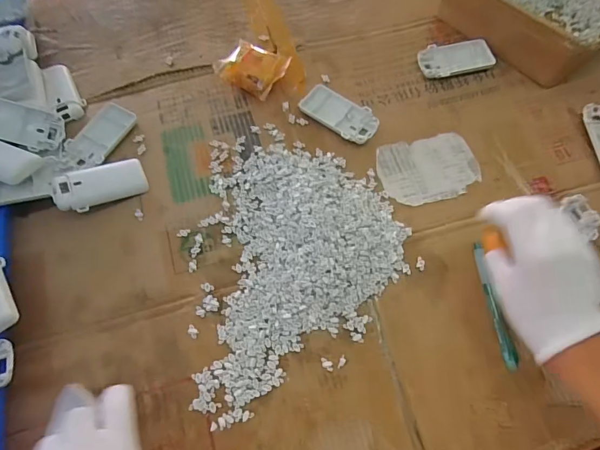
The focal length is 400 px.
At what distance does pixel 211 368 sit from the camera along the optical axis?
1.268 ft

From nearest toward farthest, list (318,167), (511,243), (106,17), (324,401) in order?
(511,243)
(324,401)
(318,167)
(106,17)

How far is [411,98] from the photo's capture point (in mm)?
511

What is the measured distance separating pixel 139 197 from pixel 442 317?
13.91 inches

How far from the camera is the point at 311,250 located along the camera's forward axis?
1.330 feet

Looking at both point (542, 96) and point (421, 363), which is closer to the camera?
point (421, 363)

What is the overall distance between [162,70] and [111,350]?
1.172 ft

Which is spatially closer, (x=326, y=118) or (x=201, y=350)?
(x=201, y=350)

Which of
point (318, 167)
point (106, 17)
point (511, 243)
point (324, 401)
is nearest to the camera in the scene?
point (511, 243)

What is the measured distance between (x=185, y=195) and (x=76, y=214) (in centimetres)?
11.6

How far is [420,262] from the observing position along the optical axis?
0.423 m

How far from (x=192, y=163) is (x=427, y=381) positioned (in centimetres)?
34.3

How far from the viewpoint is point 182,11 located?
0.576 m

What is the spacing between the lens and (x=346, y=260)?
0.400m

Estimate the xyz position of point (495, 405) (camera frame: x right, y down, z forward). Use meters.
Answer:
(0.183, 0.169, 0.375)

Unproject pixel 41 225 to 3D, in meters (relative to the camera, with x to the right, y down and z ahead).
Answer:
(-0.277, 0.000, 0.430)

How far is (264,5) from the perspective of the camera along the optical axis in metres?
0.571

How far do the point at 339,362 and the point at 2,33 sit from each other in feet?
1.714

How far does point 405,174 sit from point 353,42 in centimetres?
21.3

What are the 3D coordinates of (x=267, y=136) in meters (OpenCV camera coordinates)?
(-0.039, -0.106, 0.483)

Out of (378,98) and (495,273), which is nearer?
(495,273)

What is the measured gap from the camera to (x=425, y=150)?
0.480m

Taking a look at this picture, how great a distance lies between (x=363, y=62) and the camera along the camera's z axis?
0.537 m
